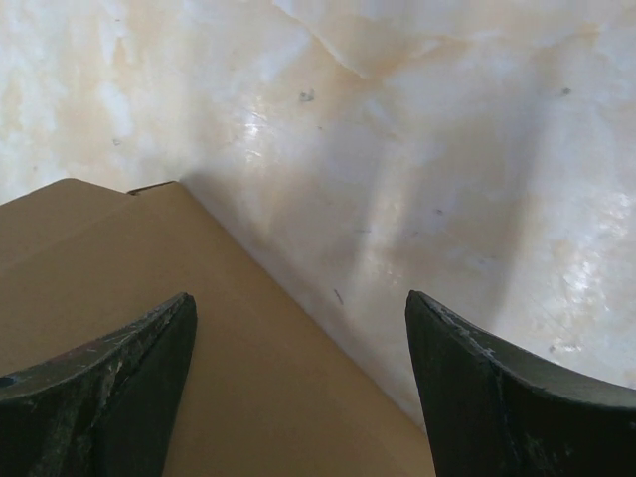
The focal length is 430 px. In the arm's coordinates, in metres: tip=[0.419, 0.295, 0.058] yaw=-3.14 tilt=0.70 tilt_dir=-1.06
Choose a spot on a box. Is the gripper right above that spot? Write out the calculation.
Box: pixel (23, 282)
Spot straight below the gripper: (335, 268)
Gap right in the image ≈ -0.084 m
Gap up in the image ≈ 0.007 m (measured parallel to the ground, though from here the point appears below the landing spot)
Image right, in the arm's axes = (cos(yaw), sin(yaw)) = (cos(-3.14), sin(-3.14)) = (-1.000, -0.002)
Image up, in the arm's axes = (-sin(yaw), cos(yaw)) = (0.002, -1.000)
Move = gap right × image right + gap up × image up = -0.084 × (-1.000, -0.002) + 0.007 × (0.002, -1.000) = (0.084, -0.007) m
New position = tip + move = (0.419, 0.295) + (0.084, -0.007) = (0.503, 0.288) m
Length of the move = √(0.084² + (-0.007)²) = 0.084 m
Lined up (within 0.02 m)? 0.084 ≥ 0.02, so no
